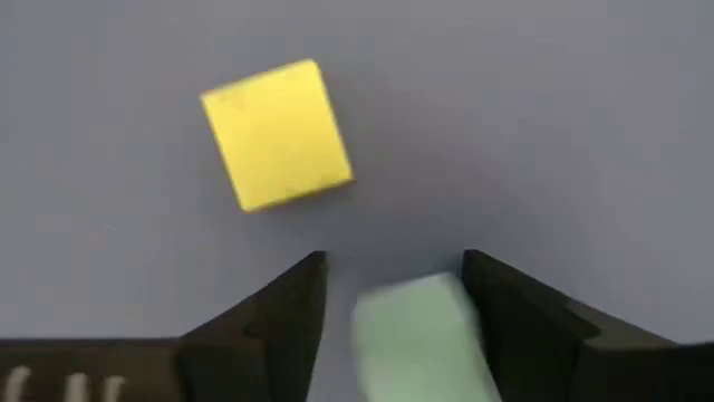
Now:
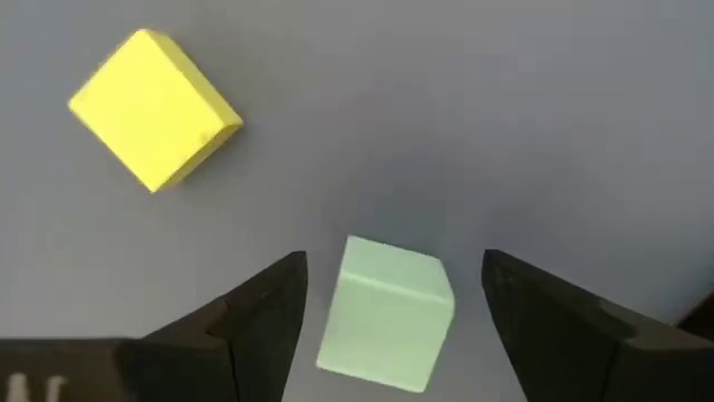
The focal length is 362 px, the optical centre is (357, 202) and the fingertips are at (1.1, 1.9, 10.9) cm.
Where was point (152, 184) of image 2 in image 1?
[247, 202]
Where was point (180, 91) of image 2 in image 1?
[320, 131]
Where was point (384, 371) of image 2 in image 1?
out of view
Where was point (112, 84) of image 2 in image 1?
[257, 100]
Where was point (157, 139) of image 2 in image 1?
[277, 164]
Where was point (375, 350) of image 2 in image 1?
out of view
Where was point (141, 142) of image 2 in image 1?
[258, 161]
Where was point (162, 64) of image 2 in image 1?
[314, 102]
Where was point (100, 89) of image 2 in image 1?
[244, 101]
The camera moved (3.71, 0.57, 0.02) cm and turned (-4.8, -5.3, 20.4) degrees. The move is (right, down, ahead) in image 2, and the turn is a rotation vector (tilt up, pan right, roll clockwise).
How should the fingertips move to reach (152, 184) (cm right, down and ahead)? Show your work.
In image 1: (247, 202)
Lens distortion: small
Without the rotation = (247, 202) rotated by (4.8, 5.3, -20.4) degrees = (283, 204)
Disparity in x = 283 - 152 = 131 px
Pixels from centre = 283 - 357 = -74 px
Depth = (focal length * move right - pixels from centre * move ahead) / disparity = (362 * 3.71 - (-74) * 0.02) / 131 = (1343.02 - (-1.48)) / 131 = 1344.5 / 131 = 10.3 cm
Right of the camera = (x - centre x) * depth / focal length = (152 - 357) * 10.3 / 362 = -5.8 cm
Down from the camera = (y - centre y) * depth / focal length = (184 - 202) * 10.3 / 362 = -0.5 cm
From the fingertips = (right, down, depth) - fingertips = (-5.8, -0.5, 10.3) - (1.1, 1.9, 10.9) = (-6.9, -2.4, -0.6) cm
Between the fingers? no
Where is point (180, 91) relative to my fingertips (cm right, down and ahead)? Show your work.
In image 1: (320, 131)
Lens distortion: small
Without the rotation = (320, 131) rotated by (4.8, 5.3, -20.4) degrees = (325, 112)
Disparity in x = 325 - 180 = 145 px
Pixels from centre = 325 - 357 = -32 px
Depth = (focal length * move right - pixels from centre * move ahead) / disparity = (362 * 3.71 - (-32) * 0.02) / 145 = (1343.02 - (-0.64)) / 145 = 1343.66 / 145 = 9.3 cm
Right of the camera = (x - centre x) * depth / focal length = (180 - 357) * 9.3 / 362 = -4.5 cm
Down from the camera = (y - centre y) * depth / focal length = (91 - 202) * 9.3 / 362 = -2.9 cm
From the fingertips = (right, down, depth) - fingertips = (-4.5, -2.9, 9.3) - (1.1, 1.9, 10.9) = (-5.6, -4.8, -1.6) cm
Between the fingers? no
